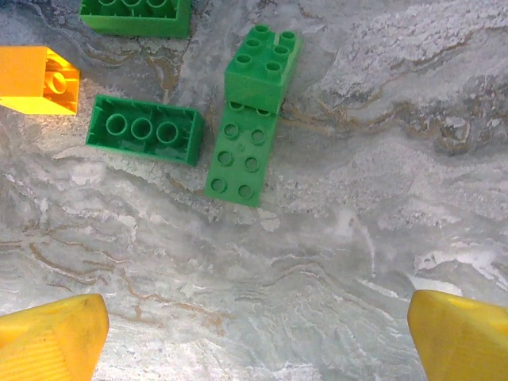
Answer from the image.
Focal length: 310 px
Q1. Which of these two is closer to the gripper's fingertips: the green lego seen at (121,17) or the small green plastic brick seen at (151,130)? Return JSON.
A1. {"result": "small green plastic brick"}

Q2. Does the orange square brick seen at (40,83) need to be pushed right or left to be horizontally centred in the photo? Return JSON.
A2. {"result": "right"}

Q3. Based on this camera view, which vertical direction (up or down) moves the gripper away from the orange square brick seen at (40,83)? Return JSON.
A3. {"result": "down"}

